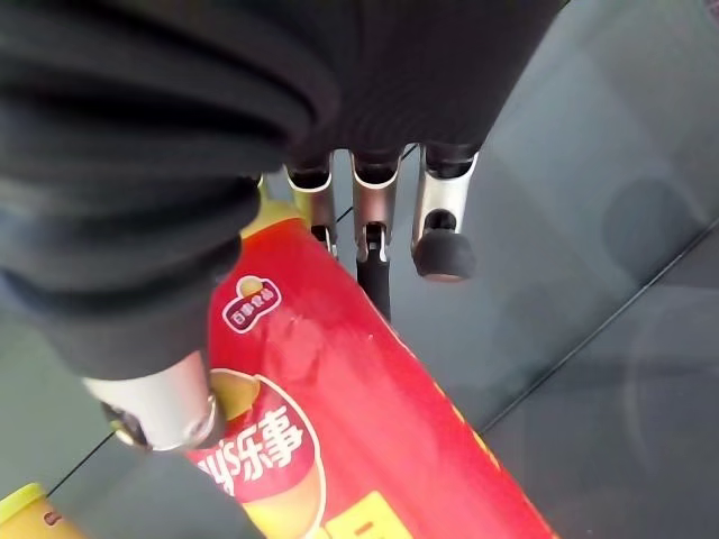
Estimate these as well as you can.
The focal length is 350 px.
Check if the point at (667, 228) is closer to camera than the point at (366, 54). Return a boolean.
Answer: False
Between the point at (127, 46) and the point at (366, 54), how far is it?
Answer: 0.037 m
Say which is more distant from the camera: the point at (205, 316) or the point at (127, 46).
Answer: The point at (205, 316)
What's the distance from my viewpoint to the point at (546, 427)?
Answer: 0.287 m
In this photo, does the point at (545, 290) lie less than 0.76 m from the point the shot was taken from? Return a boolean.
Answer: True
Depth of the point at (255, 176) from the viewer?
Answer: 0.072 m
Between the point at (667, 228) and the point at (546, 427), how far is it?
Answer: 0.207 m
